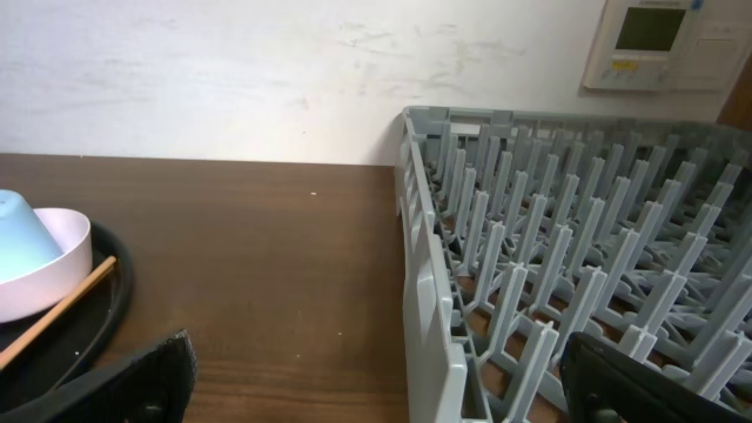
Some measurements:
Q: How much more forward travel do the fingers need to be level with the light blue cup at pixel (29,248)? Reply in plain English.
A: Measured along the approach axis, the fingertips are short of the light blue cup at pixel (29,248) by 190 mm.
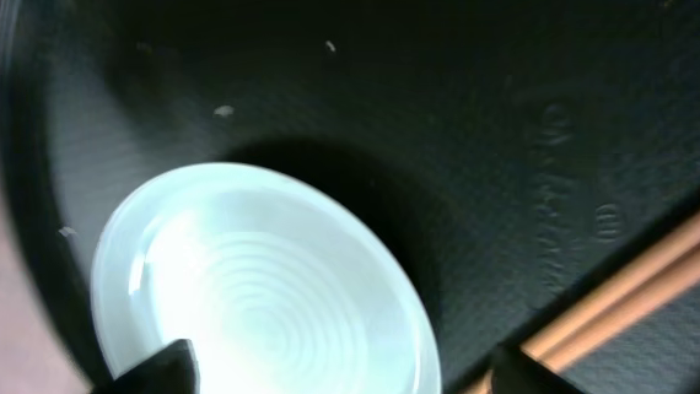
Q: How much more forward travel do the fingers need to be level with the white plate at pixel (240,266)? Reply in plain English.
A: Measured along the approach axis, the fingertips are short of the white plate at pixel (240,266) by 106 mm.
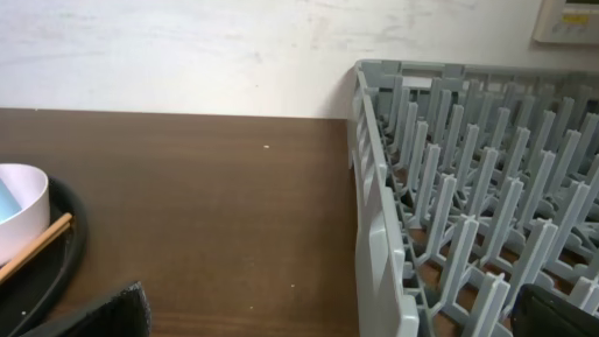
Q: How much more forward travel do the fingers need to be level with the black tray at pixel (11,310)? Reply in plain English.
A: Measured along the approach axis, the fingertips are short of the black tray at pixel (11,310) by 135 mm.
